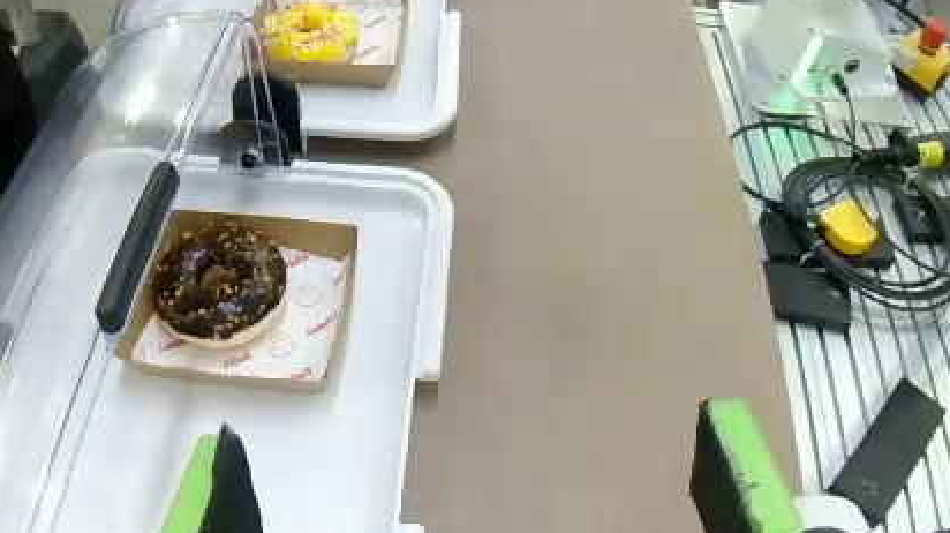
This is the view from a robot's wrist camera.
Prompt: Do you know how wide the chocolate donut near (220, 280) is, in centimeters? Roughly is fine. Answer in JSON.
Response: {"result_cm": 9}

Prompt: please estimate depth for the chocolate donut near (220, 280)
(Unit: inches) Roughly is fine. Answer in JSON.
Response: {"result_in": 22}

